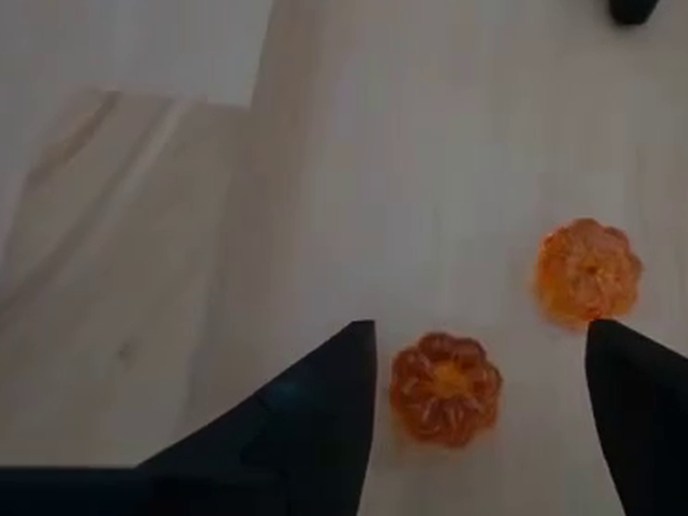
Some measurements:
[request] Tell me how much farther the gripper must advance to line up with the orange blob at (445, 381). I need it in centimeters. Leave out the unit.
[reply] 1.1
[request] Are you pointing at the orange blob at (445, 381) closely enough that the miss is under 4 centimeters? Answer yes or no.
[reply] yes
